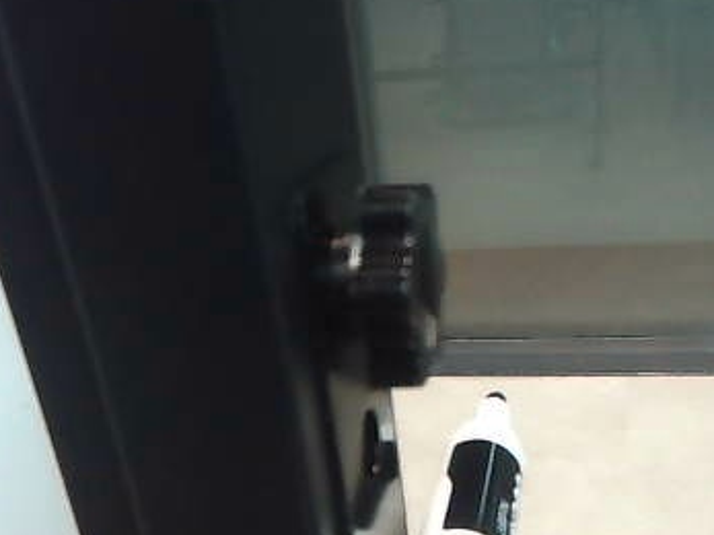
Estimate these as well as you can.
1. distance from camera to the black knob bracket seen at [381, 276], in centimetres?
9.6 cm
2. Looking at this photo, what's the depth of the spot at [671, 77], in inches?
65.0 in
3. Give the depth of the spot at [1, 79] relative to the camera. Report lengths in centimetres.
8.8 cm
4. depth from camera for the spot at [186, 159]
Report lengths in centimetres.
8.4 cm
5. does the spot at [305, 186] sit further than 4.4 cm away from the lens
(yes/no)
yes
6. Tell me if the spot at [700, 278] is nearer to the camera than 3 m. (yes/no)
yes
